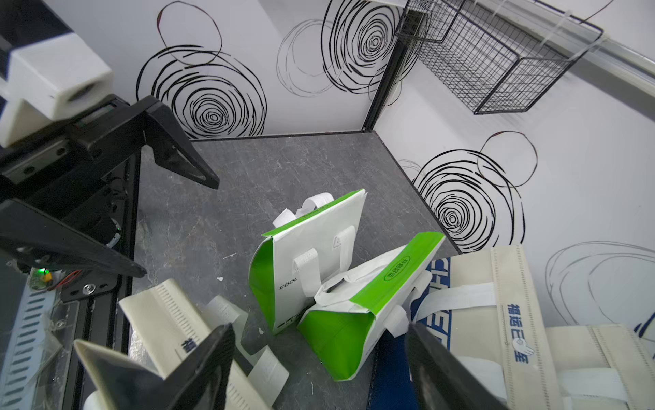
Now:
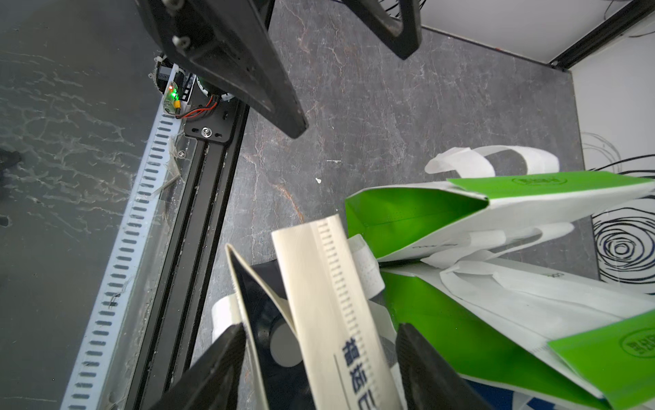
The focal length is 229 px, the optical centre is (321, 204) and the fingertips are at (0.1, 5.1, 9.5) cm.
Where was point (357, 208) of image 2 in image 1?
[258, 285]
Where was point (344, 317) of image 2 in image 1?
[182, 329]
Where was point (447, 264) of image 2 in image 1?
[316, 289]
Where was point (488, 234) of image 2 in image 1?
[305, 254]
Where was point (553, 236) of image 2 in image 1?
[347, 237]
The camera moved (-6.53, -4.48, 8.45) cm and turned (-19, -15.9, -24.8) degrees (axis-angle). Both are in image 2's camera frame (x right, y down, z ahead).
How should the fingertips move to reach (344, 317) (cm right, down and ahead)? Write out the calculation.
Same point in image 1: (182, 329)
Lens distortion: small
With the camera's turn undone = (182, 329) rotated by (19, 15.9, 24.8) degrees = (247, 193)
Parallax in y = 193 - 317 = -124 px
Pixels from centre = 193 - 204 = -11 px
Depth = (focal length * move down - pixels from centre * move ahead) / parallax = (229 * (-4.48) - (-11) * 8.45) / (-124) = (-1025.92 - (-92.95)) / (-124) = -932.97 / (-124) = 7.5 cm
Right of the camera: about 0.8 cm
Down from the camera: about 3.5 cm
Offset = (right, down, depth) - fingertips = (0.8, 3.5, 7.5) - (0.1, 5.1, 9.5) = (0.7, -1.6, -2.0) cm
Is that point where the fingertips would close? no
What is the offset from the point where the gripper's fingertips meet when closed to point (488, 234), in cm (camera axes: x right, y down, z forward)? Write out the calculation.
Same point in image 1: (305, 254)
Lens distortion: small
With the camera's turn undone = (305, 254) rotated by (19, 15.9, 24.8) degrees = (364, 182)
Parallax in x = 364 - 488 = -124 px
Pixels from centre = 364 - 321 = 43 px
Depth = (focal length * move right - pixels from centre * move ahead) / parallax = (229 * (-6.53) - 43 * 8.45) / (-124) = (-1495.37 - 363.35) / (-124) = -1858.72 / (-124) = 15.0 cm
Right of the camera: about 10.9 cm
Down from the camera: about 1.8 cm
Offset = (right, down, depth) - fingertips = (10.9, 1.8, 15.0) - (0.1, 5.1, 9.5) = (10.8, -3.3, 5.5) cm
Is that point where the fingertips would close? no
